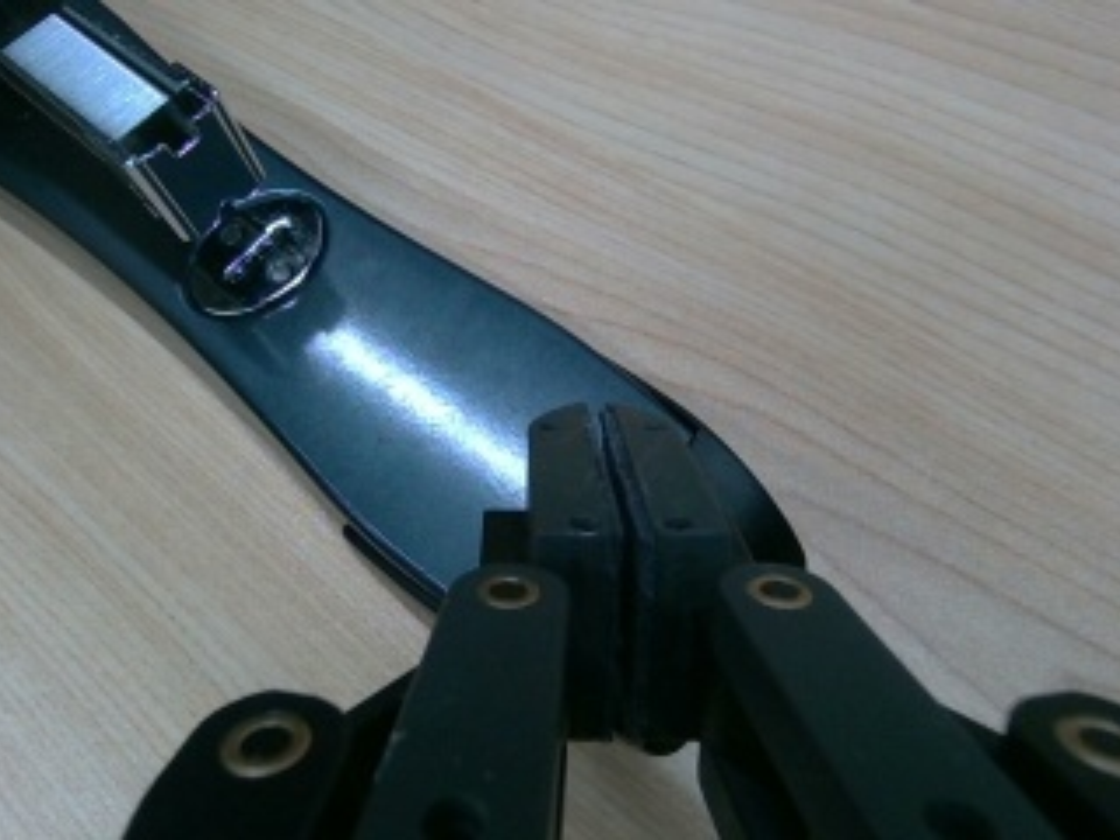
need width of the metal anvil 2cm.
Depth estimate for the metal anvil, please. 14cm.
Using depth, how far is the metal anvil at (257, 246) from the magazine at (92, 78)? 4cm.
